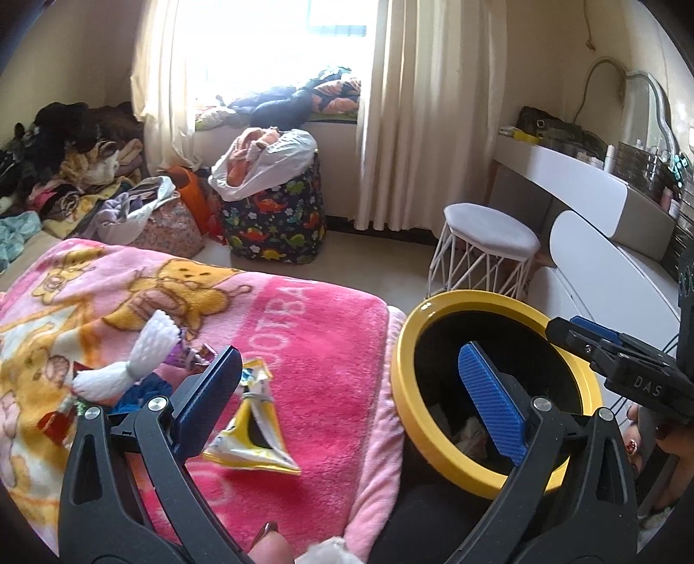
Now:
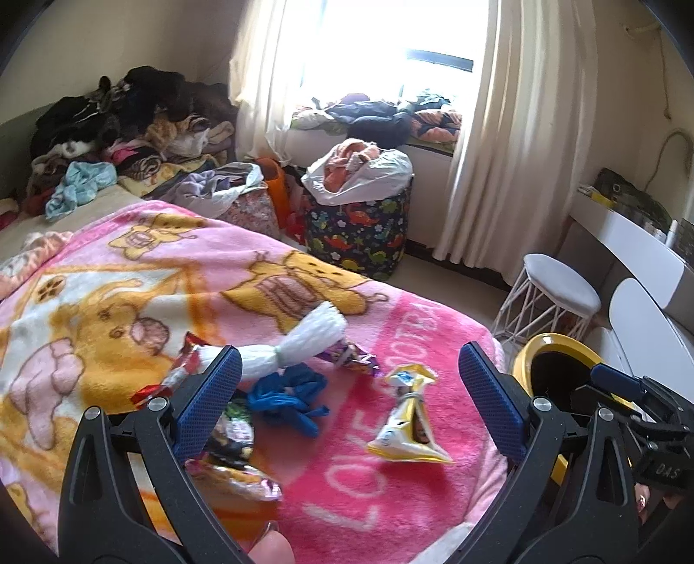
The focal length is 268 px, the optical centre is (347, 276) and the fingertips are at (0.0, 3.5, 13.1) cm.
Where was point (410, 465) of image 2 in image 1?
[252, 472]
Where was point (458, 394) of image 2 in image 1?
[321, 385]
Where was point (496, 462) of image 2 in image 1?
[381, 462]
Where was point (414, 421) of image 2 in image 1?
[250, 424]
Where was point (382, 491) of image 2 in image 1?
[227, 500]
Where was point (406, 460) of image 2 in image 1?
[244, 468]
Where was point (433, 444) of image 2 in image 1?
[278, 449]
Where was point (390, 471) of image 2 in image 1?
[234, 478]
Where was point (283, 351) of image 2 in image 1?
[130, 365]
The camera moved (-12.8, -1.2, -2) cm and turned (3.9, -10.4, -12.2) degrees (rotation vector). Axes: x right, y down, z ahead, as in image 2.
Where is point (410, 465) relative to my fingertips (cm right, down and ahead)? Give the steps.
Match in image 1: (252, 472)
Lens distortion: too large to triangulate
Estimated depth ≈ 18.2 cm
Right of the camera ≈ 5.4 cm
Down from the camera ≈ 16.2 cm
From the fingertips = (right, down, depth) - fingertips = (5.4, 16.2, 18.2) - (0.0, 3.5, 13.1) = (5.4, 12.7, 5.1) cm
If I closed now, would that point be between the fingertips? no
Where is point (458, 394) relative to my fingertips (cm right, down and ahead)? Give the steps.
Match in image 1: (321, 385)
Lens distortion: too large to triangulate
Estimated depth ≈ 25.9 cm
Right of the camera ≈ 12.4 cm
Down from the camera ≈ 13.2 cm
From the fingertips = (right, down, depth) - fingertips = (12.4, 13.2, 25.9) - (0.0, 3.5, 13.1) = (12.4, 9.7, 12.8) cm
If I closed now, would that point be between the fingertips? no
